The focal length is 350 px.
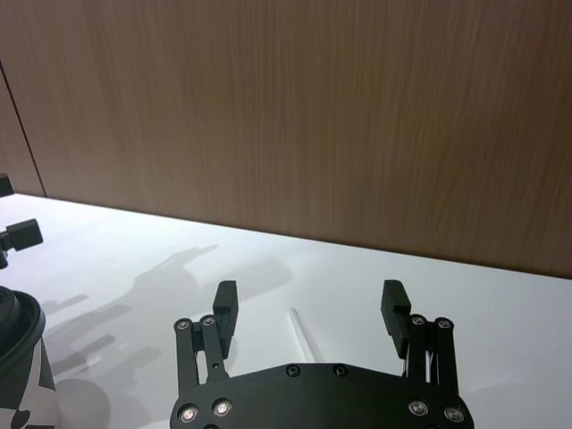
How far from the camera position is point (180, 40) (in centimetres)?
40.8

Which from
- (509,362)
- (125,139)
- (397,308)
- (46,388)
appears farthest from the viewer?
(125,139)

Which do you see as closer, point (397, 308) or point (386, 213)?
point (397, 308)

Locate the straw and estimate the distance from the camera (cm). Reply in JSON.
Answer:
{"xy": [299, 329], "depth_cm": 32.5}

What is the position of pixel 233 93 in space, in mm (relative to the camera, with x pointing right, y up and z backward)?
(-64, 144, -416)

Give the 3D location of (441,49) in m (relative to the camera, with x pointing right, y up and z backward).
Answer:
(0.144, 0.155, -0.326)

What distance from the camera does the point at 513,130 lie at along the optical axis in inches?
13.20

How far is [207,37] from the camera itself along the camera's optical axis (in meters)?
0.396

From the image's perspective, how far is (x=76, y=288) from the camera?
1.258 feet

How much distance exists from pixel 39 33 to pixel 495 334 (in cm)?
64.6

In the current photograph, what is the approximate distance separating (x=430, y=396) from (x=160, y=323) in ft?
0.942

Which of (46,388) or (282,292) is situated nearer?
(46,388)

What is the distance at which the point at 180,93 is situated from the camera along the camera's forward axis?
439 millimetres

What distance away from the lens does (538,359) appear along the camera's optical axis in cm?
29.0

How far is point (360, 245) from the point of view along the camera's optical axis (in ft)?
1.479

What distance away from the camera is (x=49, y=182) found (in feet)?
1.949

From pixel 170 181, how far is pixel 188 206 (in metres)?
0.043

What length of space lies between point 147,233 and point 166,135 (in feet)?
0.457
